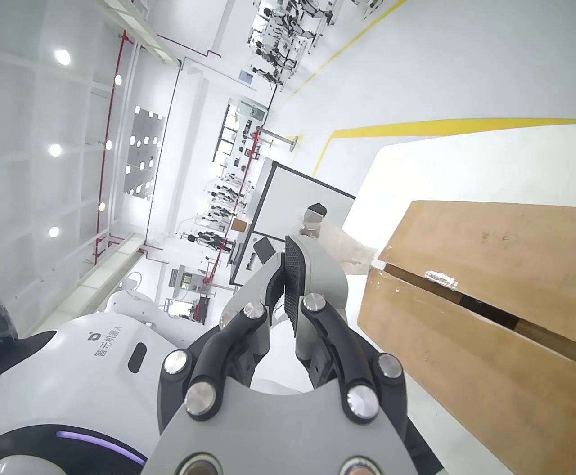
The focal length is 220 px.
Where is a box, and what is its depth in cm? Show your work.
Position in the image: (473, 297)
Edge pixels: (467, 202), (467, 429)
Size in pixels = 429 − 202 = 227 px
Real size ≈ 26.2 cm
Distance = focal length × real size ÷ size in pixels = 220 × 26.2 ÷ 227 = 25.4 cm
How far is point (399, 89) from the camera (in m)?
1.77
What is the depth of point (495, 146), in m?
0.42
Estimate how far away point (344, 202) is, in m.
1.17
